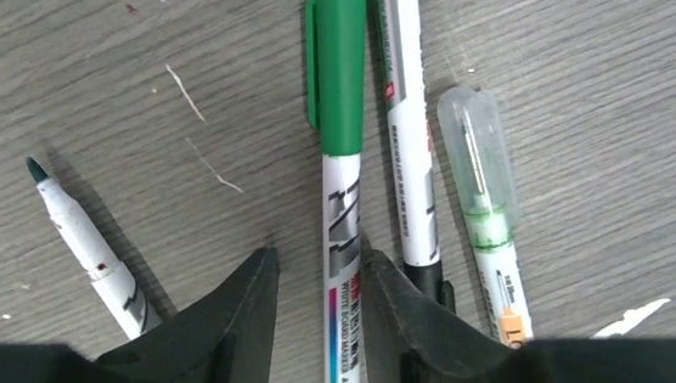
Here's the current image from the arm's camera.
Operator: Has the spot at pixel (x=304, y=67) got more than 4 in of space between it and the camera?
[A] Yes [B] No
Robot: A
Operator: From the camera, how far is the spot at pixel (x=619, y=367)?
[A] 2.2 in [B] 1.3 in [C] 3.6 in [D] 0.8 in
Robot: B
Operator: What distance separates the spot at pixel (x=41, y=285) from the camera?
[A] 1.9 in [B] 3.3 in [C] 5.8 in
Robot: C
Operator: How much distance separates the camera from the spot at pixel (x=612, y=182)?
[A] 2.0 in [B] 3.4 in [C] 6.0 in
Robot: C
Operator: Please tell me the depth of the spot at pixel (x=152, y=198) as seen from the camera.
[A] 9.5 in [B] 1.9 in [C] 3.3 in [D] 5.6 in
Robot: D
